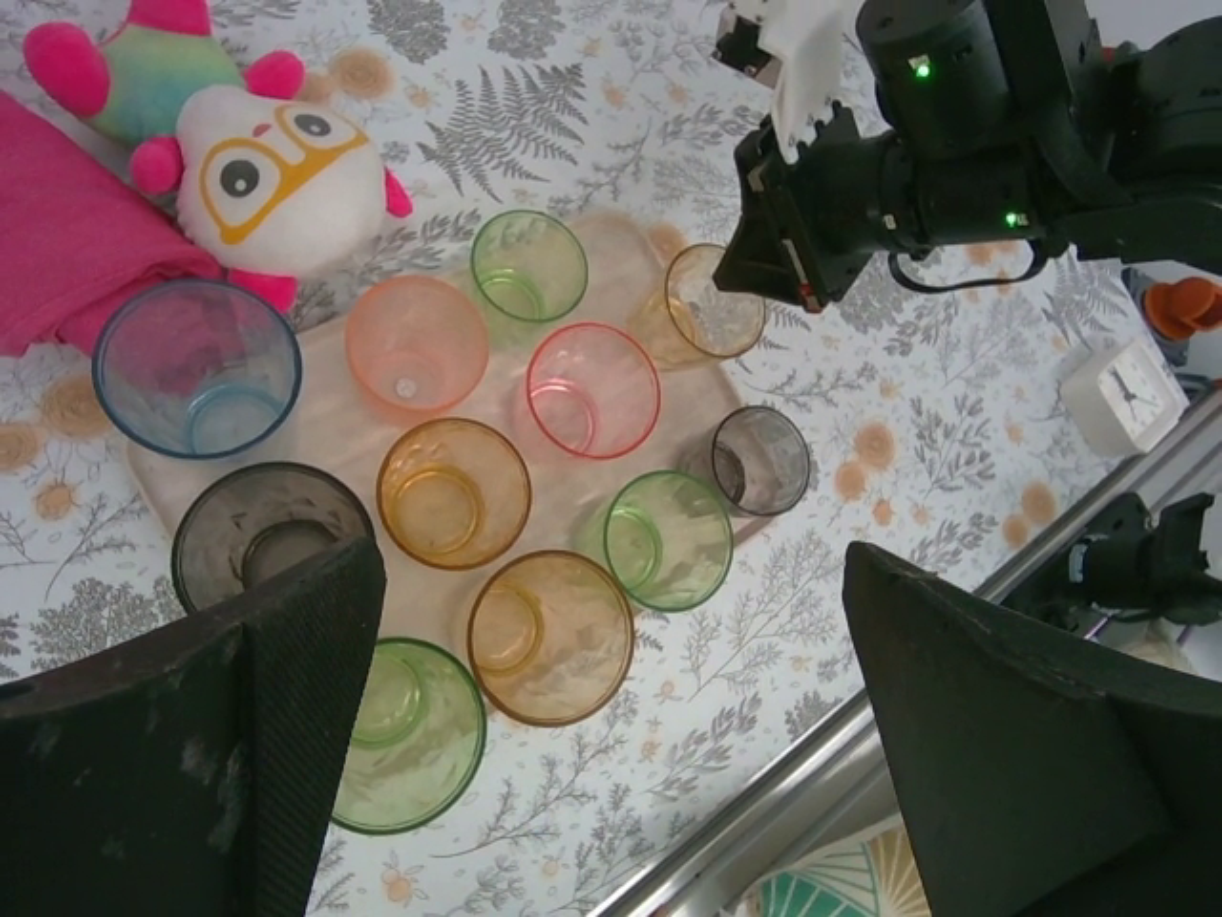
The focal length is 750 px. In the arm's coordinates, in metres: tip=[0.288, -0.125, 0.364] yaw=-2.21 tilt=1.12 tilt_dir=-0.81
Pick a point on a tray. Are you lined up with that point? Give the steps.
Tray: pixel (337, 434)
Spot straight below the gripper: (435, 604)
Offset right in the image ≈ -0.068 m
Offset up in the image ≈ 0.105 m
Image right, in the arm's axes = (cos(yaw), sin(yaw)) = (cos(-2.21), sin(-2.21)) = (-0.597, -0.803)
Image up, in the arm's axes = (-sin(yaw), cos(yaw)) = (0.803, -0.597)
Move = offset right · image right + offset up · image up = -0.068 · (-0.597, -0.803) + 0.105 · (0.803, -0.597) = (0.125, -0.008) m
New position = tip + move = (0.288, -0.125) + (0.125, -0.008) = (0.413, -0.133) m
Length of the move = √(0.125² + (-0.008)²) = 0.125 m
Lined up (within 0.02 m)? 0.125 ≥ 0.02, so no
